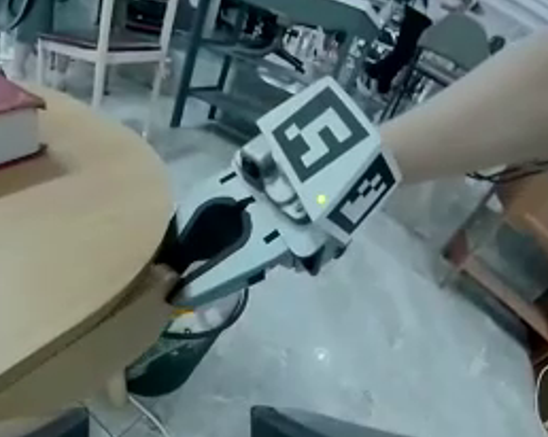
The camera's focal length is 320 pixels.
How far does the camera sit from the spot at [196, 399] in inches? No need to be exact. 22 in
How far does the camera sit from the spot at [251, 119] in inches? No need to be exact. 60 in
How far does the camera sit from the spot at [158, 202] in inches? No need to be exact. 10 in
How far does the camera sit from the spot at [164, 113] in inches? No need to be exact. 67 in
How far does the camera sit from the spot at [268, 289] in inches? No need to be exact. 35 in
